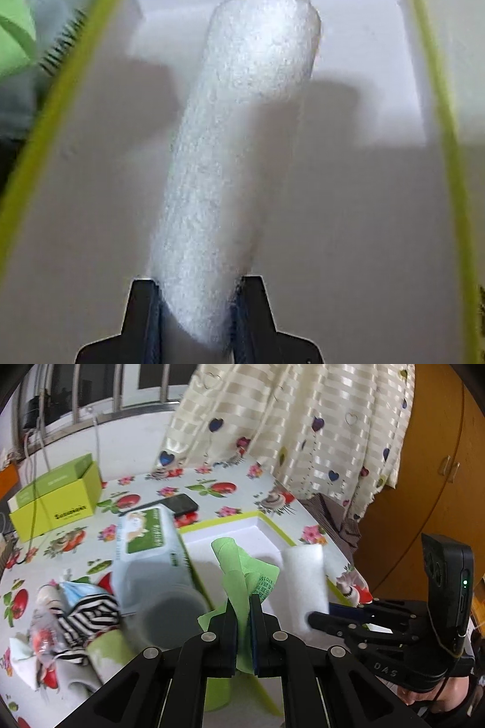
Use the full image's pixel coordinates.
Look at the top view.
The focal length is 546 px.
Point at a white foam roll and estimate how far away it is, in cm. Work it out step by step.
Position in the image: (237, 156)
Edge pixels: (164, 187), (266, 216)
Size in pixels = sqrt((266 - 164)^2 + (216 - 187)^2) = 106 px
Physical size ≈ 2.3 cm
Distance = focal length * physical size / size in pixels = 546 * 2.3 / 106 = 11.8 cm
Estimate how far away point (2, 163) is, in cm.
20.9
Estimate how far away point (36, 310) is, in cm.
18.9
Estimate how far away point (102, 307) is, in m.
0.189
